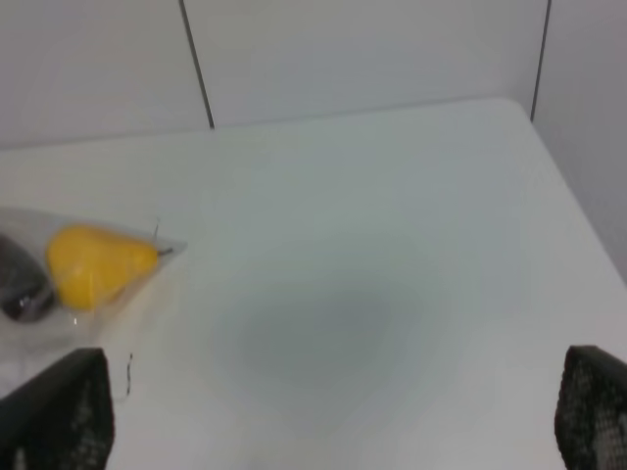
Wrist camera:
camera range to the yellow fruit at (97, 261): 521 mm.
camera range to the spot at (138, 364): 483 mm.
camera range to the spot at (502, 191): 591 mm.
camera range to the spot at (262, 383): 457 mm.
camera range to the spot at (217, 89): 688 mm.
camera range to the spot at (72, 23): 628 mm.
the spot at (255, 406) distance from lens: 444 mm.
distance the spot at (138, 364) to the yellow fruit at (97, 261): 101 mm.
